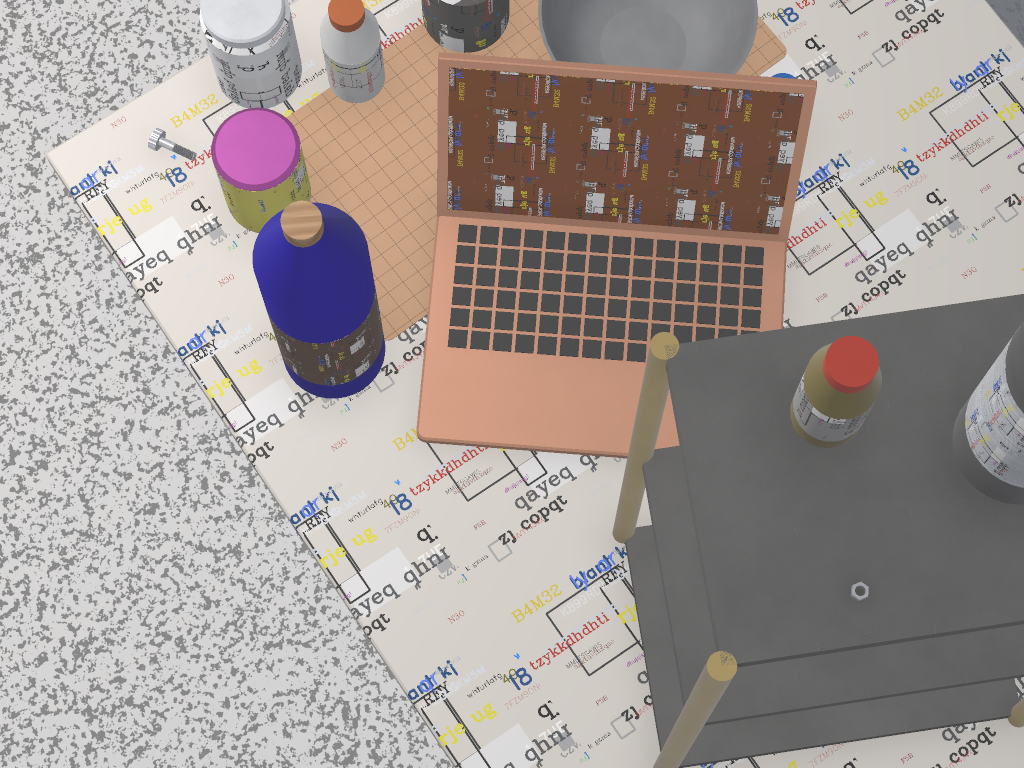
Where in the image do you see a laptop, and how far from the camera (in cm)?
(596, 239), 192.3 cm

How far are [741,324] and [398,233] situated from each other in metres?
0.306

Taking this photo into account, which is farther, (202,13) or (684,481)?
(202,13)

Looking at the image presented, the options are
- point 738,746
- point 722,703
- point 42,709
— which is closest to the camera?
point 722,703

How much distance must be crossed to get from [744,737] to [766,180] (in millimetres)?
459

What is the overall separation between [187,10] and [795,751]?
1.330 m

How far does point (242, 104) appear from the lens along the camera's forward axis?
196.1 centimetres

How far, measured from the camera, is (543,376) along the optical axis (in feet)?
6.199

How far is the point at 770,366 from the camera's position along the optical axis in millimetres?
1362

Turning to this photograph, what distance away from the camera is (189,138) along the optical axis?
1.964 m

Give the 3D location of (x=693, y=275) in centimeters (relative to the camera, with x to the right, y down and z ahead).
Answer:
(15.5, -9.3, 191.4)

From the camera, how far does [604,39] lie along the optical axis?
1986mm

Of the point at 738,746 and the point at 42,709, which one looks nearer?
the point at 738,746

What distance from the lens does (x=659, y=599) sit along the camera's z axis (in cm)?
183.3

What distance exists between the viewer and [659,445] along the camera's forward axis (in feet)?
6.143

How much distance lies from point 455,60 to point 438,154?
0.109 m

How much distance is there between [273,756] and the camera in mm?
2461

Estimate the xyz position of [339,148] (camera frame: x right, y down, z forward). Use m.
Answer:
(-0.151, -0.206, 1.961)
